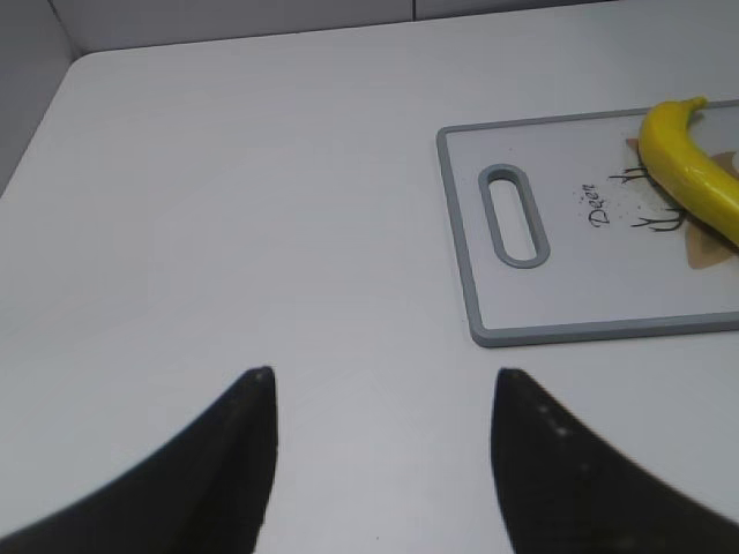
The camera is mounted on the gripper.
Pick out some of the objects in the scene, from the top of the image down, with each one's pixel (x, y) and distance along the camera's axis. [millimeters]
1. yellow banana: [666, 149]; 429 mm
2. gray cutting board: [617, 261]; 406 mm

